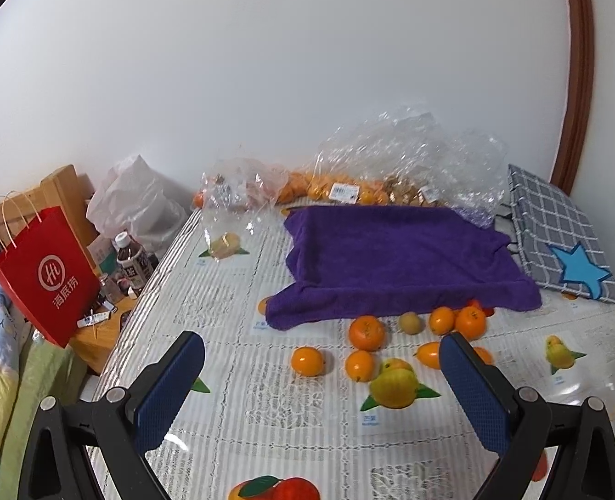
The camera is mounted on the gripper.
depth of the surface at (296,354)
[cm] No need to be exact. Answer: 28
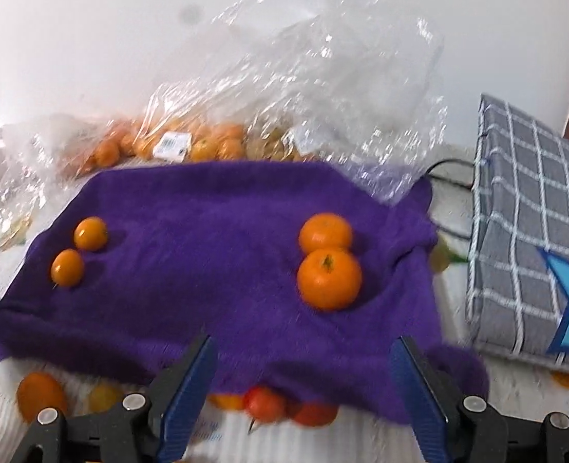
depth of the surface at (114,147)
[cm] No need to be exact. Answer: 42
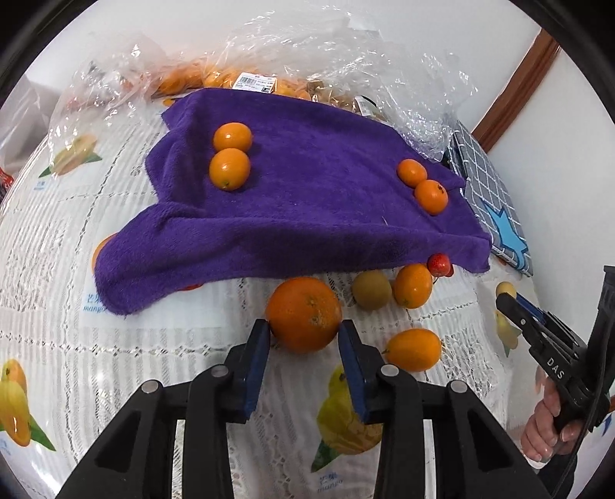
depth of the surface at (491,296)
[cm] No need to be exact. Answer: 24
